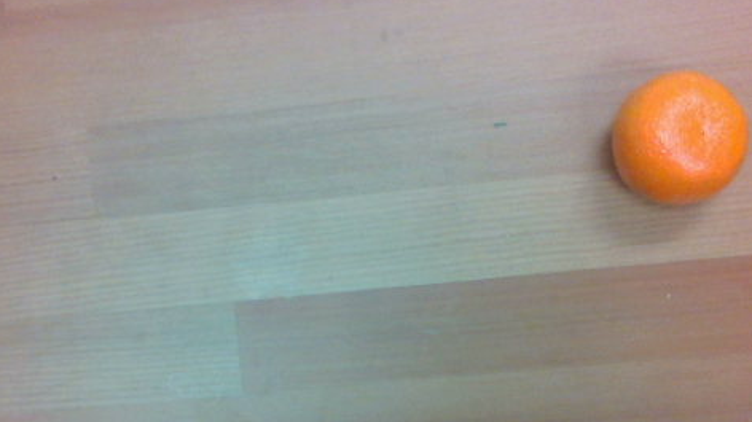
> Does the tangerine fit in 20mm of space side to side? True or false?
False.
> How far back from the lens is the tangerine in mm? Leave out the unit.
389
